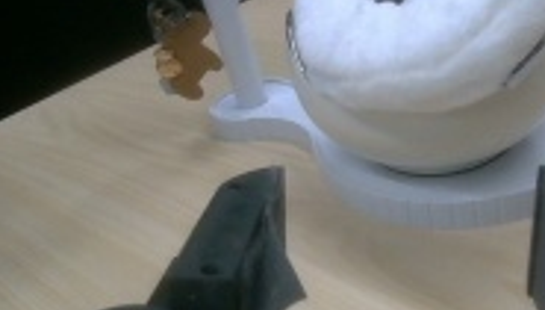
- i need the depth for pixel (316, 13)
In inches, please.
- roughly 11.3 in
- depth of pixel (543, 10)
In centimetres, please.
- roughly 20.0 cm
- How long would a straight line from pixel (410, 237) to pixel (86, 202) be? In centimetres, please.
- roughly 20.3 cm
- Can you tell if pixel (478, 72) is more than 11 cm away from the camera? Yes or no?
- yes
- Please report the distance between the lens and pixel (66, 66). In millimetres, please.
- roughly 796 mm
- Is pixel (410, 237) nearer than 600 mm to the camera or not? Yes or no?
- yes
